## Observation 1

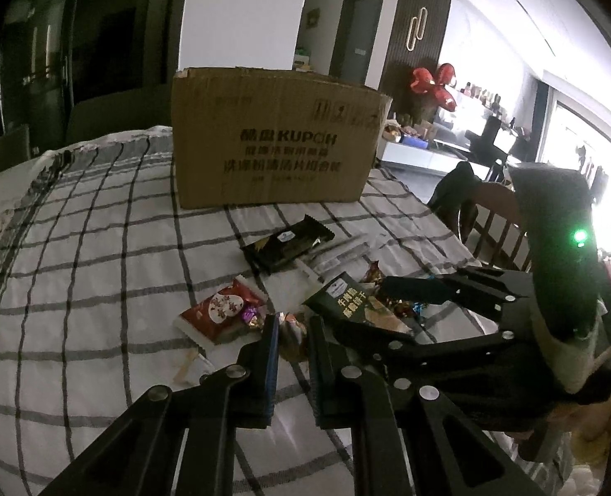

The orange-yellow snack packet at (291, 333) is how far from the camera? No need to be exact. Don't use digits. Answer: Twelve centimetres
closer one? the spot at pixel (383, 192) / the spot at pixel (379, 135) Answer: The spot at pixel (379, 135)
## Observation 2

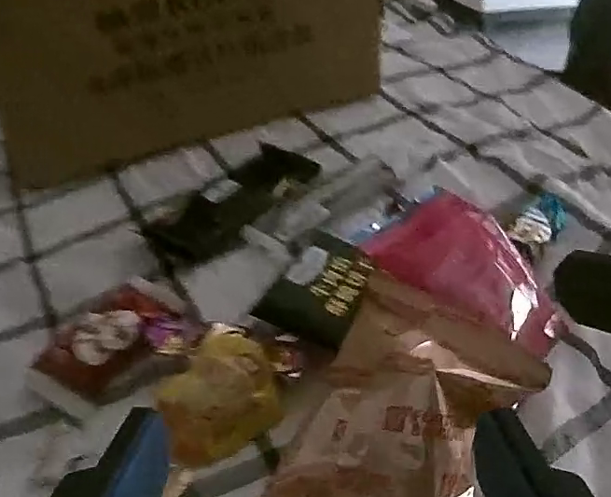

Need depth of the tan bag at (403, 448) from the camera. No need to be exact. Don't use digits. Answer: Fourteen centimetres
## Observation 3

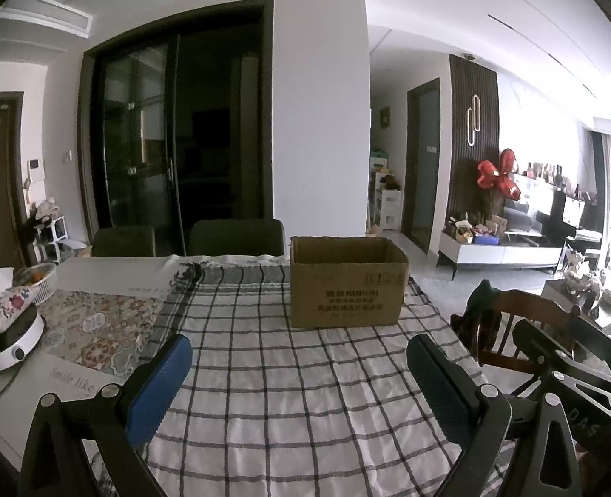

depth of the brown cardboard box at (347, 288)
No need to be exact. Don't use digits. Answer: Forty-nine centimetres
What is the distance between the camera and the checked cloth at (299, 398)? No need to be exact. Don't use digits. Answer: Thirty-five centimetres
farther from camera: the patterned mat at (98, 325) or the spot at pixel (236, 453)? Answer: The patterned mat at (98, 325)
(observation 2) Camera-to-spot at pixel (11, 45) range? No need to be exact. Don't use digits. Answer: Twenty-five centimetres
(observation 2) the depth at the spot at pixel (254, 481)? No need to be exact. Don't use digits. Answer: Seventeen centimetres
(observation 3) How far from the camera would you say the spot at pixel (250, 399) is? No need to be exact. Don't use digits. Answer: Thirty-five centimetres
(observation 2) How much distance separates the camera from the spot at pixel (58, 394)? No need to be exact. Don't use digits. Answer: Nineteen centimetres
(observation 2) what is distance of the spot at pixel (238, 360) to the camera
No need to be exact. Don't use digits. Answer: Eighteen centimetres
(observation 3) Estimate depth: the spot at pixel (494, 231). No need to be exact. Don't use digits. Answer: Two hundred seventeen centimetres
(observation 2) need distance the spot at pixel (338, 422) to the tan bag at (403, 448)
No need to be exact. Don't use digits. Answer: Two centimetres
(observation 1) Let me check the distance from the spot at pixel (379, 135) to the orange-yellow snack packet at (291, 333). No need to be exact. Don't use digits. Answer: Twenty-five centimetres
